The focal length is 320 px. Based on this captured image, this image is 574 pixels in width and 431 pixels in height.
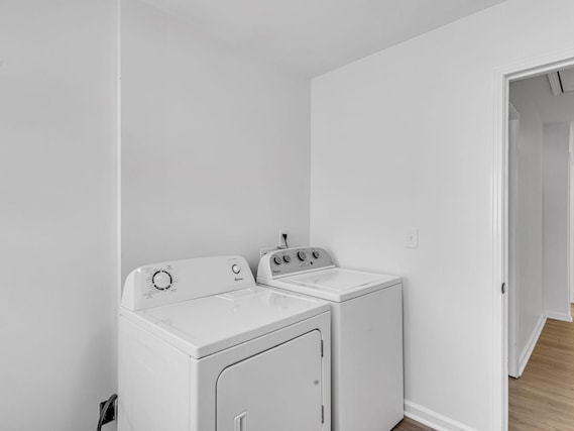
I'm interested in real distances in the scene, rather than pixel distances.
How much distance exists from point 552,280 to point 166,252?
4441 mm

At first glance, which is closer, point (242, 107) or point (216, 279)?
point (216, 279)

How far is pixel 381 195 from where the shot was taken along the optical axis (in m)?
2.13

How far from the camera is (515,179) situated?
2.35 meters

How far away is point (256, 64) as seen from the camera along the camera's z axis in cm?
215

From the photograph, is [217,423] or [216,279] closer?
[217,423]

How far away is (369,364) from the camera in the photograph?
66.6 inches

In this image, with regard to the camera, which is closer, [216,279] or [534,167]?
[216,279]

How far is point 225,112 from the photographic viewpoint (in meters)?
1.96

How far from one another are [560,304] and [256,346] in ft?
14.1

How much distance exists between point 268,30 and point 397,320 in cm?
190

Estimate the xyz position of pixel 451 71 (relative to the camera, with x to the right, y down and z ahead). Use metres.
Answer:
(0.93, -0.82, 1.84)

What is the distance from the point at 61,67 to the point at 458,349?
8.10 feet

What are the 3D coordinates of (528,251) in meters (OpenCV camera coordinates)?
(2.16, 0.33, 2.93)

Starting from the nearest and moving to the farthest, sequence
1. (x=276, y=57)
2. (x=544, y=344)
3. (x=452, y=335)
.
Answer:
1. (x=452, y=335)
2. (x=276, y=57)
3. (x=544, y=344)

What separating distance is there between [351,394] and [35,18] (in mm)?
2236

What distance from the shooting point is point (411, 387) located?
199 centimetres

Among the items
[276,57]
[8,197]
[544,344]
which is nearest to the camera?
[8,197]

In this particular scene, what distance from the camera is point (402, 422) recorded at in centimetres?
193

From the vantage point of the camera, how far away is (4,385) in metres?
1.23

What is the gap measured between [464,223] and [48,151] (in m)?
2.10

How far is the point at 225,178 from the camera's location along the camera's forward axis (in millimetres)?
1967

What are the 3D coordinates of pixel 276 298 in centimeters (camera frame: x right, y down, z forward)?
(-5, 42, 161)
